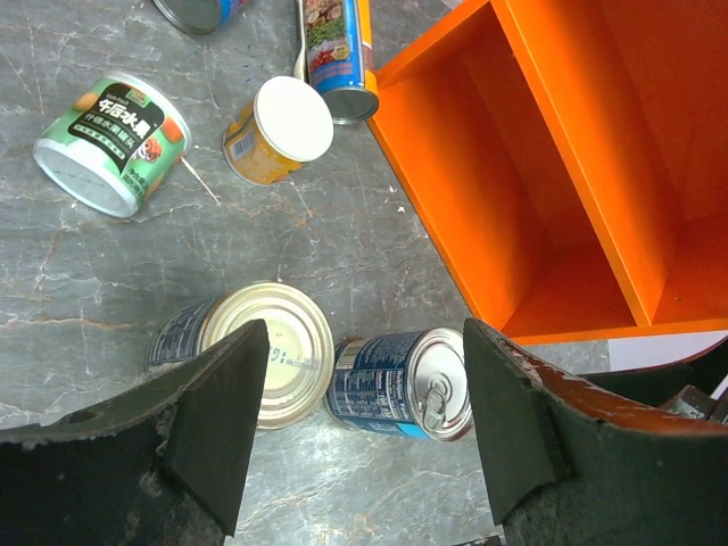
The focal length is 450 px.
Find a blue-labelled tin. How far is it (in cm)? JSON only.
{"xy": [339, 54], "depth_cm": 40.5}
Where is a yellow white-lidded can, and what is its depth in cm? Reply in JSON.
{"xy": [281, 131], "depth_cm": 33.1}
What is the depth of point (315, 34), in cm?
42.1
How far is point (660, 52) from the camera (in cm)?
49.1
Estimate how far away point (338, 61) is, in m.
0.404
